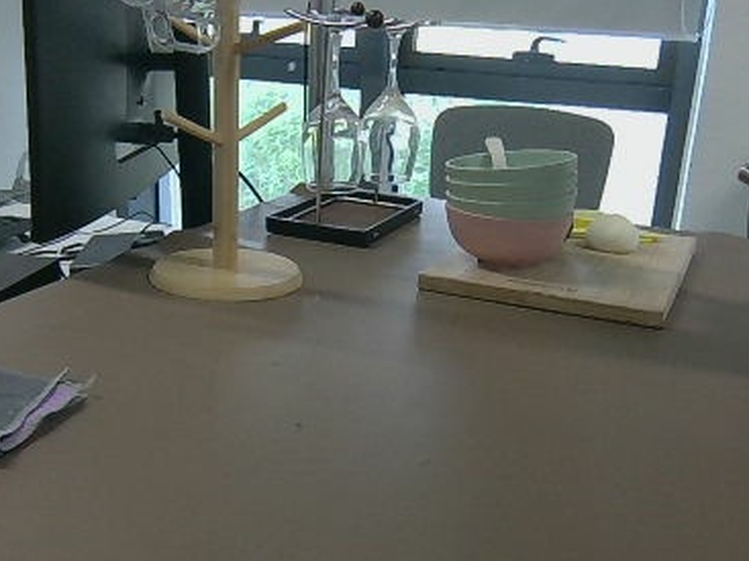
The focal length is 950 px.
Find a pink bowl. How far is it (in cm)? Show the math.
Position in the image: (503, 241)
Edge pixels: (453, 233), (561, 242)
Span in the image = sqrt((561 - 453)^2 + (242 - 233)^2) = 108 px
Actual span ≈ 10.7 cm
Distance from the camera = focal length * actual span / span in the image = 950 * 10.7 / 108 = 94.1 cm
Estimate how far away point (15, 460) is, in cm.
56.5
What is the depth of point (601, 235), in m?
1.04
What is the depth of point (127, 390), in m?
0.67
